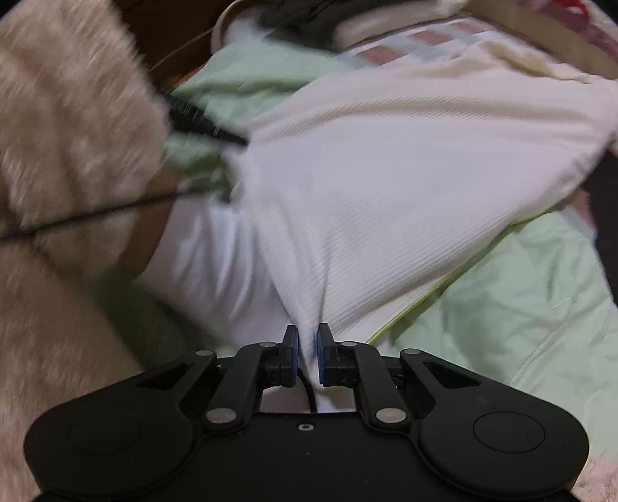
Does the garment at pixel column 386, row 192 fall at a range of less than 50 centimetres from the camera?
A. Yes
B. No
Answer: A. Yes
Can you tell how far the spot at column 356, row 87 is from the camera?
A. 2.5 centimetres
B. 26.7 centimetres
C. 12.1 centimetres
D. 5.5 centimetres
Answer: B. 26.7 centimetres
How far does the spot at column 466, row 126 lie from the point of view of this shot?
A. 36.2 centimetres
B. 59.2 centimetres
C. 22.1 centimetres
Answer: C. 22.1 centimetres
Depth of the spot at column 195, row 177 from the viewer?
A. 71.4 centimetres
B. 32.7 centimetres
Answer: B. 32.7 centimetres
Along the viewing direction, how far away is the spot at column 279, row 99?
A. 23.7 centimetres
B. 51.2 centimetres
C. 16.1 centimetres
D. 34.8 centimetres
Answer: D. 34.8 centimetres
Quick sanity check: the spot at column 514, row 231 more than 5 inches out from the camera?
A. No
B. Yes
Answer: B. Yes
